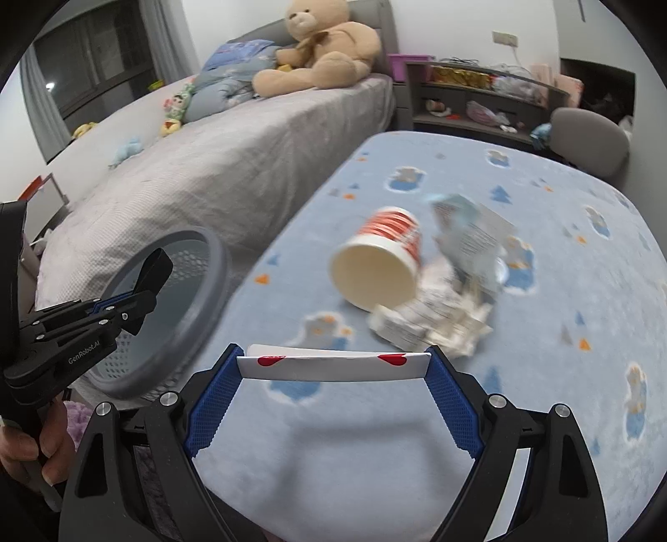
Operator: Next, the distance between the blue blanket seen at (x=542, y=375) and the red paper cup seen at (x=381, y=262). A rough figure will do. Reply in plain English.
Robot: Straight-line distance, the blue blanket seen at (x=542, y=375) to the red paper cup seen at (x=381, y=262): 0.17 metres.
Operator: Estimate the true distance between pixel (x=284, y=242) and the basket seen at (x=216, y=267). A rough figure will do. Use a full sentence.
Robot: From pixel (x=284, y=242) to the basket seen at (x=216, y=267) it is 0.09 metres.
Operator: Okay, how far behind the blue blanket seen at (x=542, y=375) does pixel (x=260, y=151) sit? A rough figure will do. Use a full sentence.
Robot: From the viewpoint, pixel (x=260, y=151) is farther than the blue blanket seen at (x=542, y=375) by approximately 0.41 metres.
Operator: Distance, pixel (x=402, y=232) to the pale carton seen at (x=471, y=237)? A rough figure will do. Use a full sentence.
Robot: The pale carton seen at (x=471, y=237) lies at a distance from pixel (x=402, y=232) of about 0.06 metres.
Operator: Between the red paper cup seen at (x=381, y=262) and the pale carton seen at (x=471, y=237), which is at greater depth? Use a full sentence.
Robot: Between the pale carton seen at (x=471, y=237) and the red paper cup seen at (x=381, y=262), the one that lies farther from the camera is the red paper cup.
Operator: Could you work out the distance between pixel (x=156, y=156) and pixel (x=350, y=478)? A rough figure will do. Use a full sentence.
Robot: The distance of pixel (x=156, y=156) from pixel (x=350, y=478) is about 1.00 metres.
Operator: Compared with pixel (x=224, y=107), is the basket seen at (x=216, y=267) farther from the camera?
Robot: No.
